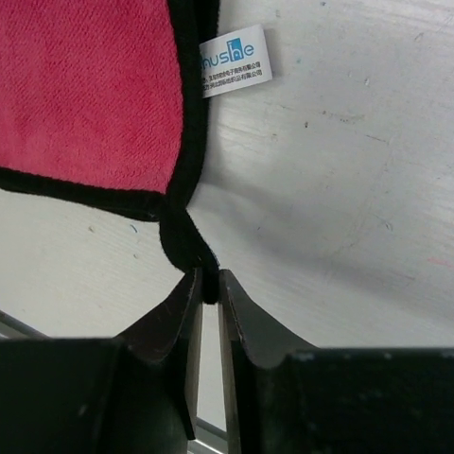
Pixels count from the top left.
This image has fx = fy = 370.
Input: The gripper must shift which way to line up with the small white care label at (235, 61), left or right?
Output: Right
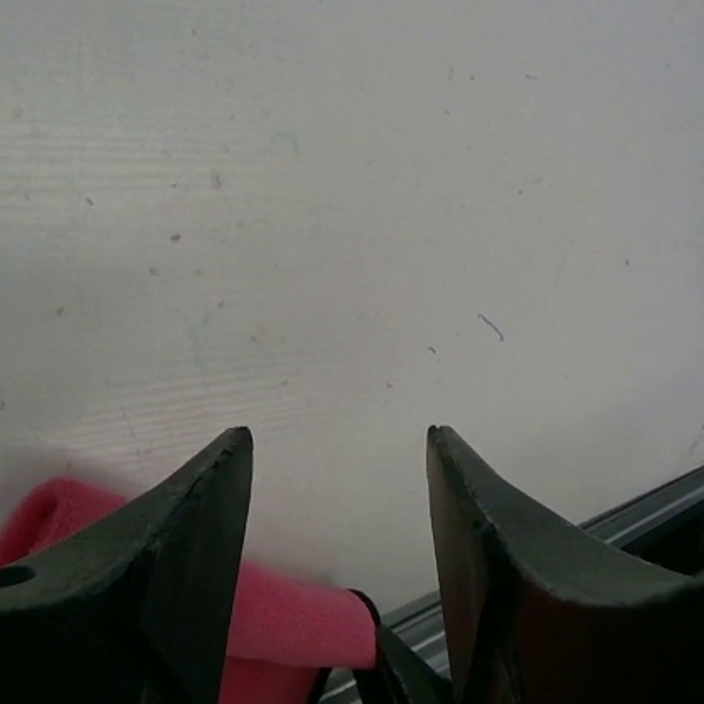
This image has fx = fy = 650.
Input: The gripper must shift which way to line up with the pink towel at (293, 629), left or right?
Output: Left
